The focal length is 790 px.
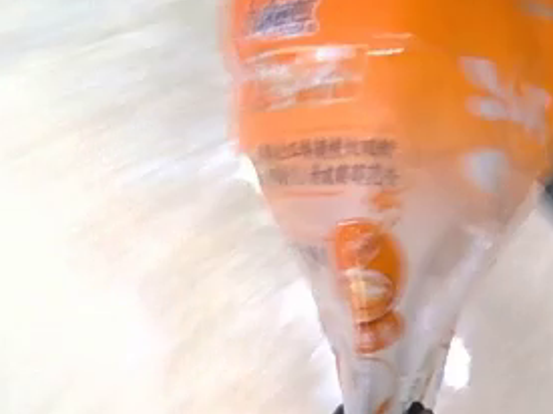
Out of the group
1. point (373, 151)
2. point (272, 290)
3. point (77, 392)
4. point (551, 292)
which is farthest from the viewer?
point (77, 392)

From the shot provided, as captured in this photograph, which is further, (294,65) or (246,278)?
(246,278)

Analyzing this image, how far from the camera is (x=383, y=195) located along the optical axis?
92 mm

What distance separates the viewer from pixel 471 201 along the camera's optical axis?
0.324 feet

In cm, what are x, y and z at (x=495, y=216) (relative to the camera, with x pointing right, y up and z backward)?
(3.0, -0.1, -10.6)

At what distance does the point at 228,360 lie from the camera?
0.281m

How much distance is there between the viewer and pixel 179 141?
293 millimetres

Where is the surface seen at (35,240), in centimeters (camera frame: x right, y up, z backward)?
(-8.8, -1.3, -31.3)

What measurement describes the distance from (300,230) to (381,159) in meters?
0.016

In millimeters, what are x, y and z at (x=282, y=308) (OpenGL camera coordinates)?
(2, -35, -275)

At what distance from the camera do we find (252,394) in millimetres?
277

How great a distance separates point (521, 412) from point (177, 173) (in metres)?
0.146

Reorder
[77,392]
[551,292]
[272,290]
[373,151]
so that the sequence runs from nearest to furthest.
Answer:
1. [373,151]
2. [551,292]
3. [272,290]
4. [77,392]

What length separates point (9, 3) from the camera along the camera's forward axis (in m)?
0.323

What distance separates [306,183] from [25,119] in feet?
0.794

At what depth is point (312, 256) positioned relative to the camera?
101 millimetres

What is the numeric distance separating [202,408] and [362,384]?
0.193 metres

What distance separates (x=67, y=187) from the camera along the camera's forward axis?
30.9 cm

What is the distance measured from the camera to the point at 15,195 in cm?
31.7

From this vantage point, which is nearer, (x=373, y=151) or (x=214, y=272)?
(x=373, y=151)

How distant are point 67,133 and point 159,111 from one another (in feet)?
0.125

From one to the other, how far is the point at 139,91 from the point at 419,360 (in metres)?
0.215

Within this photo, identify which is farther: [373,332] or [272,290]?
[272,290]
